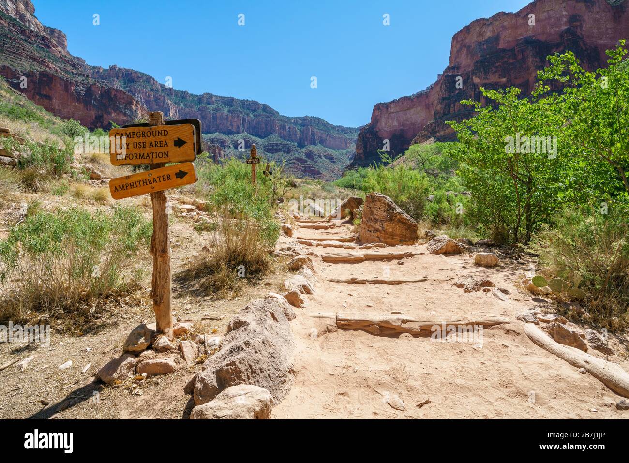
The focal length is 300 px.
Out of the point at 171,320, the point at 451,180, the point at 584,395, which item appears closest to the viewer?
the point at 584,395

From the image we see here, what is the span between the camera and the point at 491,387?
2.23m

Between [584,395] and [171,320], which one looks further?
[171,320]

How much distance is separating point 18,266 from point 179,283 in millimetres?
1730

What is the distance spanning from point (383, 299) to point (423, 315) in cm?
65

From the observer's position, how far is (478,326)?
10.2 ft

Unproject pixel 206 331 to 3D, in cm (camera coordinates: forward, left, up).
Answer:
(295, 108, -100)

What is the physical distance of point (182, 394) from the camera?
80.1 inches

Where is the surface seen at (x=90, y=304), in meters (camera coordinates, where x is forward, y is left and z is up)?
(3.30, 2.50, -0.81)

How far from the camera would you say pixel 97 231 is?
357 cm

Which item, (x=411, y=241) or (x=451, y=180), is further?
(x=451, y=180)

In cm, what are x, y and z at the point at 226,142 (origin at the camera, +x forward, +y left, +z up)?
(7119, 2128, 2146)

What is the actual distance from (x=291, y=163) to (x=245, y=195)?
6425 cm

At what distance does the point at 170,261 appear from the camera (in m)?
2.68

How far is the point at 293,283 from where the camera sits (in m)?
4.01

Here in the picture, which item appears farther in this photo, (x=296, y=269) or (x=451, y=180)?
(x=451, y=180)

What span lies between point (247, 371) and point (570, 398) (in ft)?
7.52

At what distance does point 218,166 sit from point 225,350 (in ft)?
40.6

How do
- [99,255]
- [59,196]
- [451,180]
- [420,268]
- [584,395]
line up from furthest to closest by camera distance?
[451,180], [59,196], [420,268], [99,255], [584,395]

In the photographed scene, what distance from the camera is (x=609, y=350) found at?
268cm

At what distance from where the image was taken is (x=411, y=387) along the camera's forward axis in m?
2.22

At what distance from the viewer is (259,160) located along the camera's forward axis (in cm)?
1031

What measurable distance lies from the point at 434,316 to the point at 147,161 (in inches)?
132
